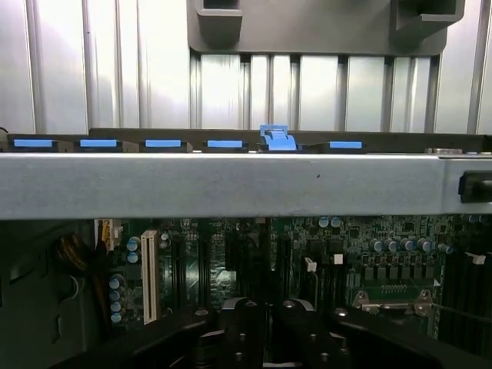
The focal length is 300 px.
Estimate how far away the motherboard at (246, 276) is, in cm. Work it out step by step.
Real size ≈ 27.4 cm
Edge pixels: (108, 276), (443, 276)
Size in pixels = 443 − 108 = 335 px
Distance from the camera = focal length × real size ÷ size in pixels = 300 × 27.4 ÷ 335 = 24.5 cm
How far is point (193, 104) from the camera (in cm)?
24.2
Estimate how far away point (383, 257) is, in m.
0.247
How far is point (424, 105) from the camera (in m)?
0.256
